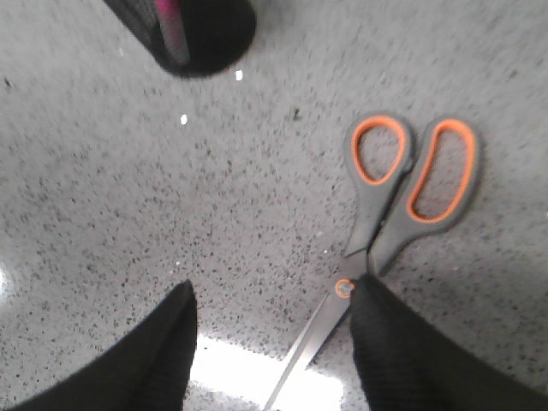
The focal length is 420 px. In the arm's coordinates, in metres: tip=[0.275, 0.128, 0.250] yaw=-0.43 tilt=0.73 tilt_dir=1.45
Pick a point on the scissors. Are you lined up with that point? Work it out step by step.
Scissors: pixel (389, 222)
Spot straight below the gripper: (339, 323)
Gap right in the picture: about 0.033 m
Gap up in the picture: about 0.053 m
Picture right, in the arm's axes = (cos(yaw), sin(yaw)) = (cos(-0.43), sin(-0.43)) = (0.909, -0.417)
Picture up, in the arm's axes = (-sin(yaw), cos(yaw)) = (0.417, 0.909)
Move = gap right * picture right + gap up * picture up = 0.033 * (0.909, -0.417) + 0.053 * (0.417, 0.909) = (0.052, 0.034) m
Target = tip + move = (0.275, 0.128) + (0.052, 0.034) = (0.327, 0.162) m
Length of the move = sqrt(0.052^2 + 0.034^2) = 0.062 m
Lined up (within 0.02 m)? 0.062 >= 0.02, so no
